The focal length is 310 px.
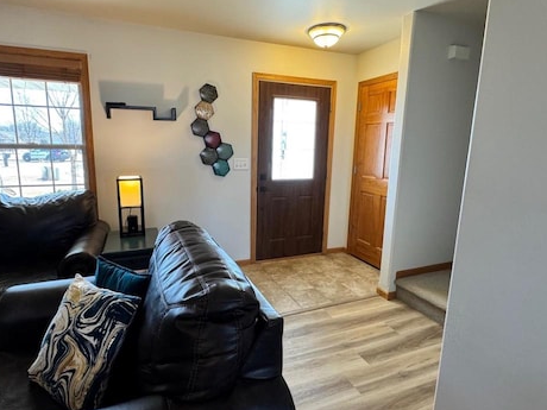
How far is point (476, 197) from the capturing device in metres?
1.31

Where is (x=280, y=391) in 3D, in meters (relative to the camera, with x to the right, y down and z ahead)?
(0.02, 0.57, 0.98)

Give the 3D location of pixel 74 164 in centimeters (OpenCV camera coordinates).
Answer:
(-183, -37, 275)

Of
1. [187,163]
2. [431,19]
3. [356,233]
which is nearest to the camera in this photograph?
[431,19]

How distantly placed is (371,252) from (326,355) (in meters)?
1.75

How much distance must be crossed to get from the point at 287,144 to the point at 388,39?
4.75 feet

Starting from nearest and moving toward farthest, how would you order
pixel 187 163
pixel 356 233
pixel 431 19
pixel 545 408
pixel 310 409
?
pixel 545 408
pixel 310 409
pixel 431 19
pixel 187 163
pixel 356 233

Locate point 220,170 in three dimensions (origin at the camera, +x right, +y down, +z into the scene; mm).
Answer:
(-563, -363, 3236)

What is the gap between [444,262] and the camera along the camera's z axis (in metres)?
3.25

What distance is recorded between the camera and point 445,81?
2.78 m

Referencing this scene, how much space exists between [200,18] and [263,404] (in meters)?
2.78

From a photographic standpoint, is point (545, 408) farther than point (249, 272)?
No

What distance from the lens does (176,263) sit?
1.17m

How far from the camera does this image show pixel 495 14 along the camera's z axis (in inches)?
46.6

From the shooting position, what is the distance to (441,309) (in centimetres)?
258

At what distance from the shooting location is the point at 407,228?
2945 mm

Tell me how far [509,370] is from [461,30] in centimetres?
270

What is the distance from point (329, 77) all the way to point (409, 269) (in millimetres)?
2230

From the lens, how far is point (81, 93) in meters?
2.64

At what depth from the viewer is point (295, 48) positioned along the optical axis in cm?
339

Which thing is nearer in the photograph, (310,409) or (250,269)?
(310,409)

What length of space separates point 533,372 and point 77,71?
342 centimetres
